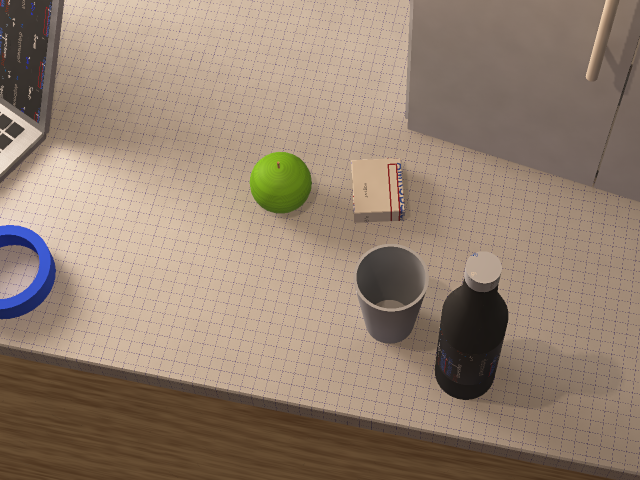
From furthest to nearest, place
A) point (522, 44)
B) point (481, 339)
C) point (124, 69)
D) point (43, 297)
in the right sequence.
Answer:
1. point (124, 69)
2. point (43, 297)
3. point (522, 44)
4. point (481, 339)

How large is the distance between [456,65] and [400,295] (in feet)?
0.79

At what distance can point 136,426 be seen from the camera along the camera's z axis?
201.2cm

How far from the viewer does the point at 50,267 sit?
4.087ft

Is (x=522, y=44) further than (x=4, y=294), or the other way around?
(x=4, y=294)

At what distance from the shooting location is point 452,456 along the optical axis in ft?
6.45

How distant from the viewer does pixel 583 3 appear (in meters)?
1.05

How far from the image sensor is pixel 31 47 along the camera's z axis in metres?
1.28

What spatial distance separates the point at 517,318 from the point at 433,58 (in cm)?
27.8

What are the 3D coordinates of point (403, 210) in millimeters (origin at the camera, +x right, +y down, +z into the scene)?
(88, -31, 1263)

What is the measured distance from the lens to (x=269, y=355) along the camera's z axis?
1214 mm

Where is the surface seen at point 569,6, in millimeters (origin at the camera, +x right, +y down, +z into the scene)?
(222, -208, 1063)

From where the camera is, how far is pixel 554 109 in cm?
119.9

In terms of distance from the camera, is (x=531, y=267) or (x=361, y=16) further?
(x=361, y=16)

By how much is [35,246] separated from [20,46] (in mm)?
222

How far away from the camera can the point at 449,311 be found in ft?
3.48

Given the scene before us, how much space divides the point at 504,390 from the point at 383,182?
0.26 metres
